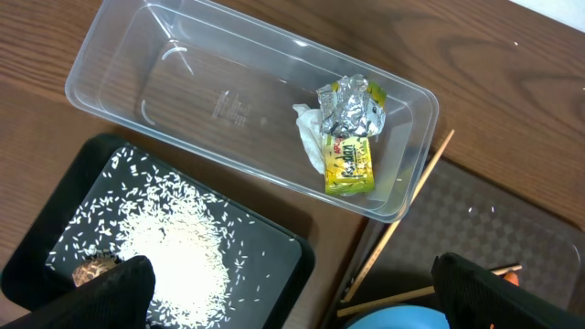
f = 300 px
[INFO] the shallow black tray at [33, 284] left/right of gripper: Left.
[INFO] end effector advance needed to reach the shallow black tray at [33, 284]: 15.3 centimetres.
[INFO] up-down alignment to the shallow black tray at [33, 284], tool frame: Down by 17.9 centimetres.
